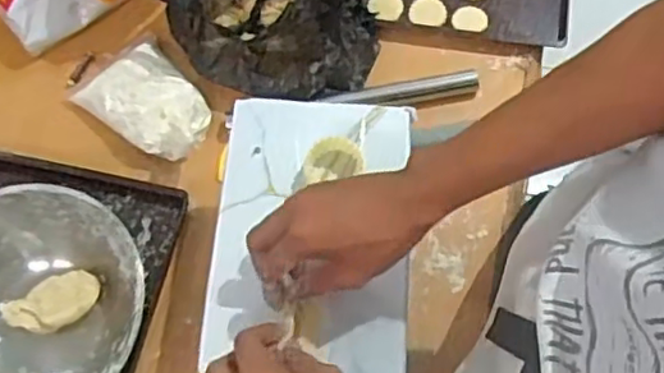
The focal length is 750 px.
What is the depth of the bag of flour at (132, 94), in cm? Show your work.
Opposite edges: (104, 68), (190, 152)
True span ~ 12.9 cm
Span in the image = sqrt((190 - 104)**2 + (152 - 68)**2) = 120 px
Depth = focal length * true span / span in the image = 750 * 12.9 / 120 = 80.6 cm
